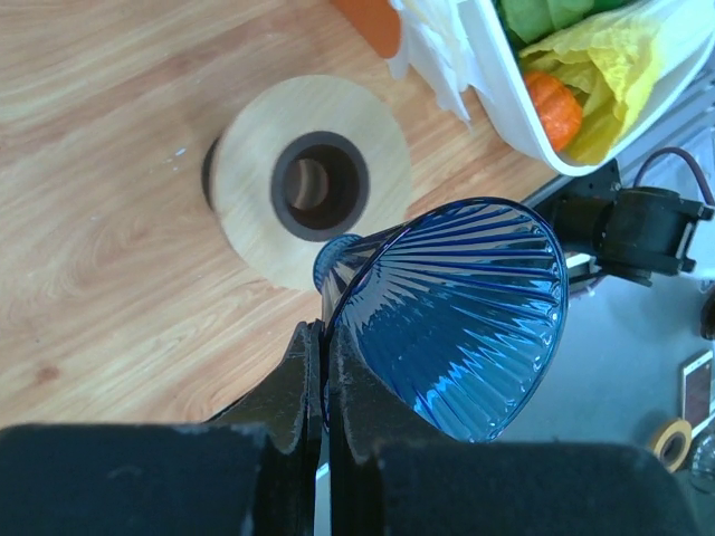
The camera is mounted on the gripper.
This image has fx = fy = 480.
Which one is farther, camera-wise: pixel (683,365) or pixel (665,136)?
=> Pixel (683,365)
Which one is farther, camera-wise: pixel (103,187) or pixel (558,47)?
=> Pixel (558,47)
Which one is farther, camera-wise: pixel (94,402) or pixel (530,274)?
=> Pixel (94,402)
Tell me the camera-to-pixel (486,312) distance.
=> 0.183 m
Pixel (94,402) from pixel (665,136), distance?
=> 0.717 m
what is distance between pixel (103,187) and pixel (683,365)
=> 0.863 m
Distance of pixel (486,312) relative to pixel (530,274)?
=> 0.023 m
